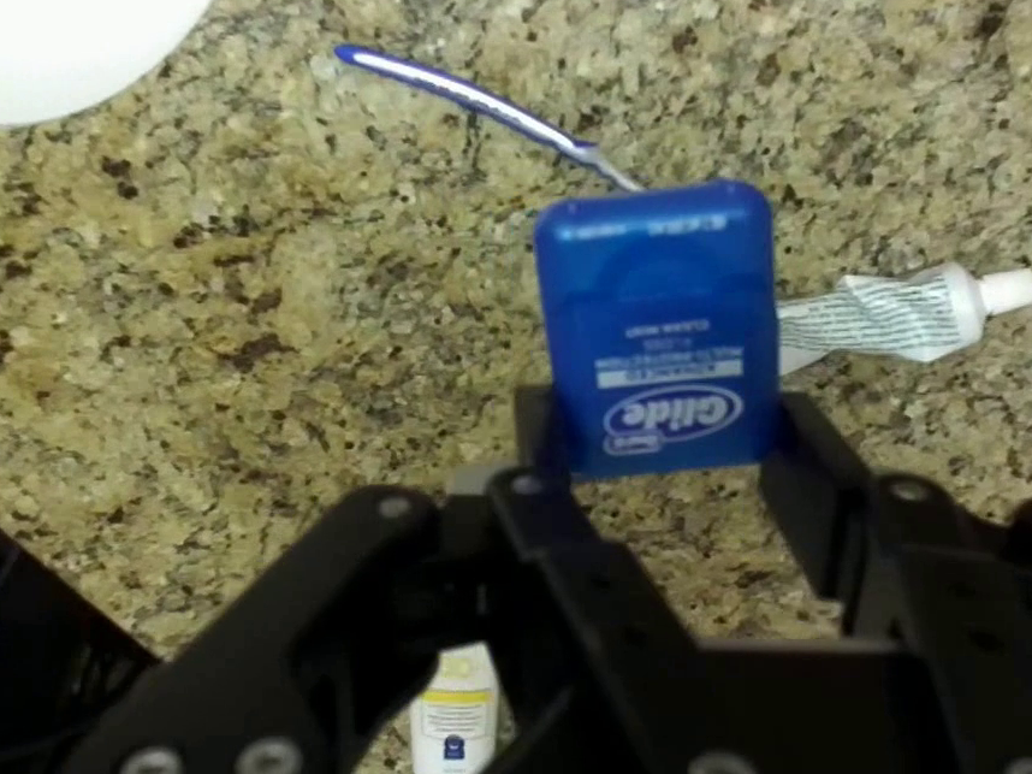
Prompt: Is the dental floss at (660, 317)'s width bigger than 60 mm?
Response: No

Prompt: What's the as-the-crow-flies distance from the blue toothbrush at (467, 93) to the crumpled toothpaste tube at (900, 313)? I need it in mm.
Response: 200 mm

